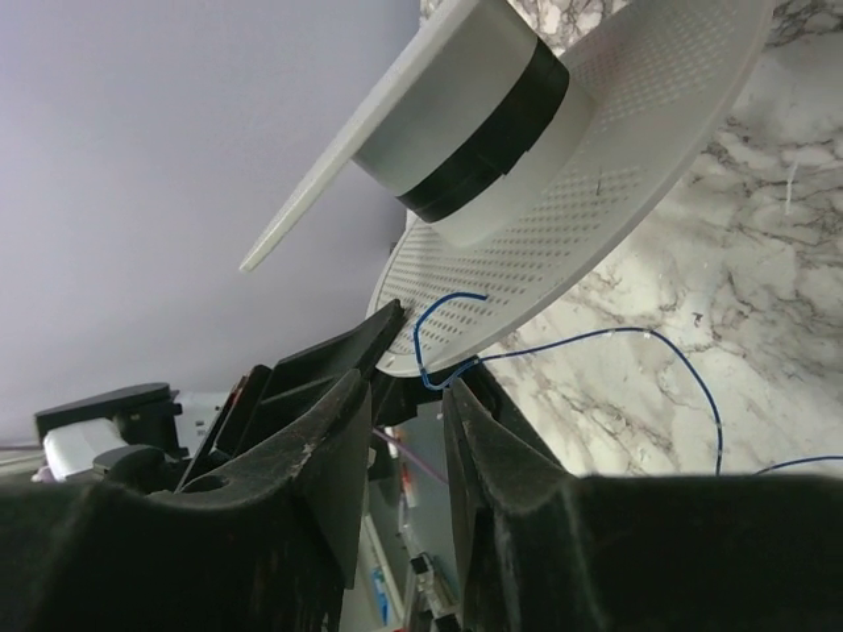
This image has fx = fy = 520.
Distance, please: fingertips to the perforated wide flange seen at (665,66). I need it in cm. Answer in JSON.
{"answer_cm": 12.8}
